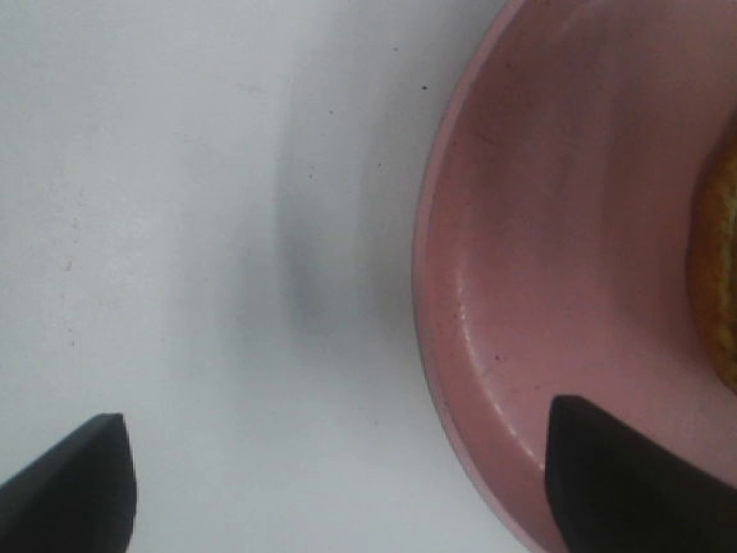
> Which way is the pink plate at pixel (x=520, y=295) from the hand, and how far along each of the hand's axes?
2.1 inches right, 0.3 inches up and 3.1 inches forward
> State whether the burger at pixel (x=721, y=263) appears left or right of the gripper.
right
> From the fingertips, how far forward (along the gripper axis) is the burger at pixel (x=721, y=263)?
~2.5 inches
